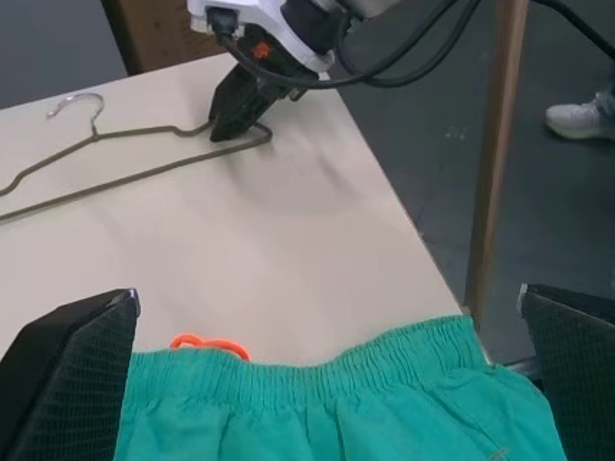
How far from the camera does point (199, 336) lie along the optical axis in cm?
32.5

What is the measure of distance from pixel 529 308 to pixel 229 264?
278 millimetres

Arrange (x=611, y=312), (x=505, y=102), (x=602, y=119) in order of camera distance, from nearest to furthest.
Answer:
(x=611, y=312)
(x=505, y=102)
(x=602, y=119)

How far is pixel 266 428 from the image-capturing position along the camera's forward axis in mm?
254

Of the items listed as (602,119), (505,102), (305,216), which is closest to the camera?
(305,216)

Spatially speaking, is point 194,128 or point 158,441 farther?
point 194,128

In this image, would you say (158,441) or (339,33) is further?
(339,33)

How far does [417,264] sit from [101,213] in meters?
0.242

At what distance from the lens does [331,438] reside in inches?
9.76

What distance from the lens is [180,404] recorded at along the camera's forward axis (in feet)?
0.859

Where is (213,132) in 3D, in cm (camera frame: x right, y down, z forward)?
(-7.7, -8.0, 46.7)

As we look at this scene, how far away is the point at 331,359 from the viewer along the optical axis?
0.981 ft

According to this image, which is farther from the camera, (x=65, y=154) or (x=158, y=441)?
(x=65, y=154)

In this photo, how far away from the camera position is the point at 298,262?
14.18 inches

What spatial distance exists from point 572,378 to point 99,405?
0.238ft

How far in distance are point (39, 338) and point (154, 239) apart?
12.97 inches

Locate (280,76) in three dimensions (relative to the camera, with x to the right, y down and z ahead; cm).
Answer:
(-1.8, -10.4, 39.1)

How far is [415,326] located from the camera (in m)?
0.285

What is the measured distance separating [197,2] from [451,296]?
243 mm

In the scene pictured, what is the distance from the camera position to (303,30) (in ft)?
1.293

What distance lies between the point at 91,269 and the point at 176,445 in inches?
7.06

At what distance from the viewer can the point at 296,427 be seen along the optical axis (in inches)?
9.93

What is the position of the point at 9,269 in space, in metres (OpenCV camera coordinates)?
(-0.214, 0.028, 0.397)
